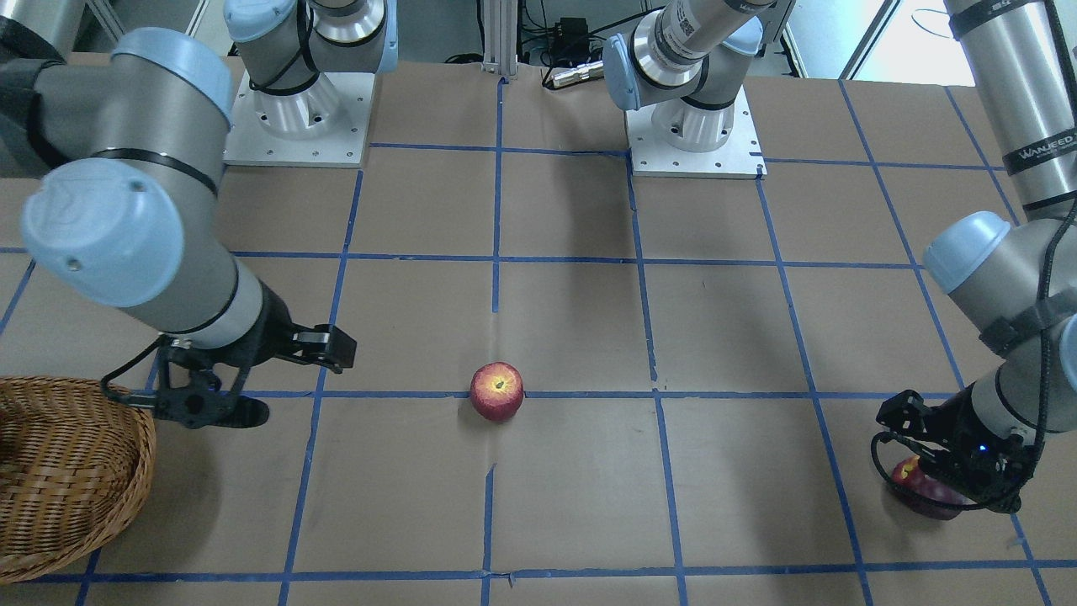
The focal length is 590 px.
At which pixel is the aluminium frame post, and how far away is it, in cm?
(500, 18), 109.2 cm
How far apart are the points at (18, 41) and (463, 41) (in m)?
2.060
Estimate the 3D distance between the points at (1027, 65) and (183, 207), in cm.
71.9
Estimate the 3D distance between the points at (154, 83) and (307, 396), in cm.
53.8
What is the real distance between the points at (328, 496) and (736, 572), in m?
0.537
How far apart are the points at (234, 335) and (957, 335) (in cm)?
102.5
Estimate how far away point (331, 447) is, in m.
0.803
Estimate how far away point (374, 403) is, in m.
0.839
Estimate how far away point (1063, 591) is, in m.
0.753
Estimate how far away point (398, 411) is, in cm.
83.3
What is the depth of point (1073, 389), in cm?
46.7
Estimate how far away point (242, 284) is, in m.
0.433
